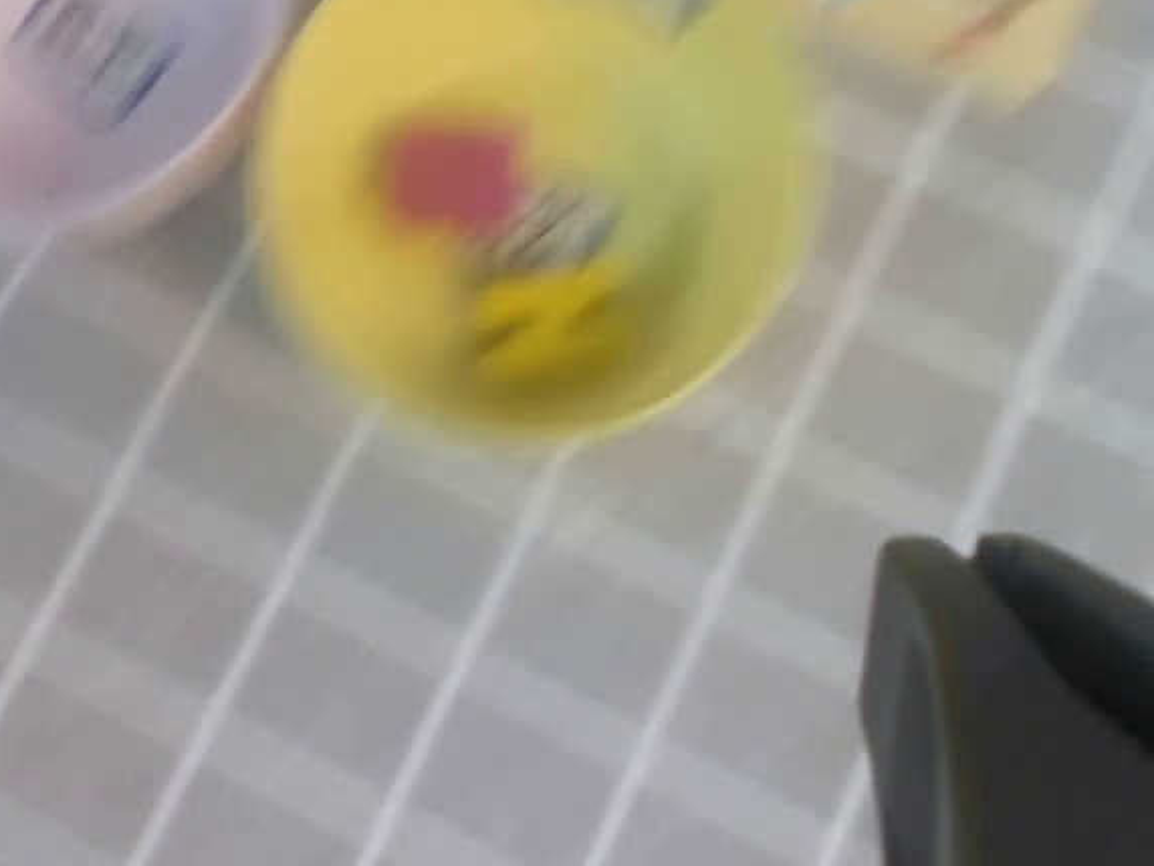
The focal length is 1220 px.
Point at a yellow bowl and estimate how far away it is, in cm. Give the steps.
Position in the image: (471, 19)
Opposite edges: (278, 81), (796, 268)
Span in the image = √((796 - 278)² + (268 - 81)²) = 551 px
True span ≈ 12.4 cm
Distance from the camera = focal length · true span / span in the image = 1220 · 12.4 / 551 = 27.5 cm
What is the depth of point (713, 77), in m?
0.287
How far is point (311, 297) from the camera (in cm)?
29.6
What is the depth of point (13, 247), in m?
0.317
